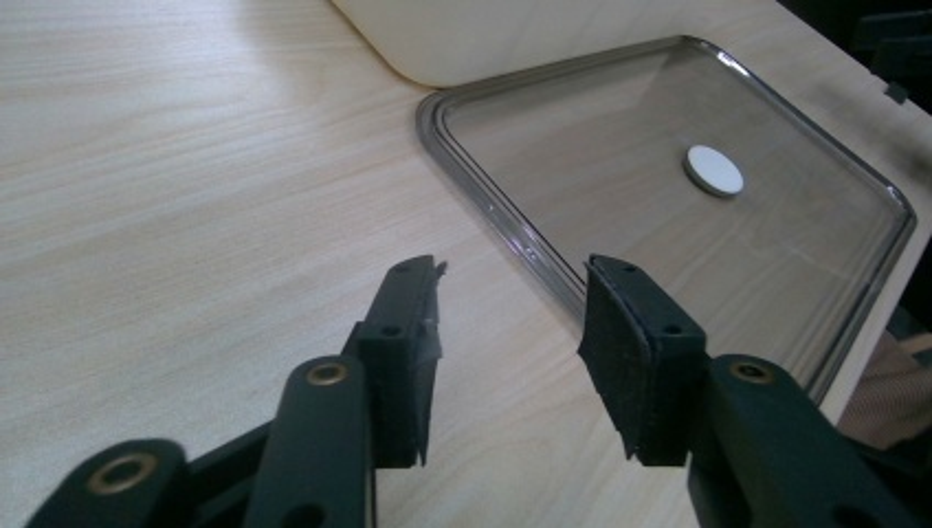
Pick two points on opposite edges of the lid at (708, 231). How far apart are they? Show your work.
Real size ≈ 21.5 cm
Edges: (513, 75), (850, 344)
Size in the image = √((850 - 513)² + (344 - 75)²) = 431 px
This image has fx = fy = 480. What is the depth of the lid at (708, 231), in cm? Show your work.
Depth = focal length × real size / size in the image = 480 × 21.5 / 431 = 23.9 cm
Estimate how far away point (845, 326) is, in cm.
23.8
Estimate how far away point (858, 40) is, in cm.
37.5
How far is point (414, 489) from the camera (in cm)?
13.4
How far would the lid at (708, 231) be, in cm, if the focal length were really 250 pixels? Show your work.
Depth = focal length × real size / size in the image = 250 × 21.5 / 431 = 12.5 cm
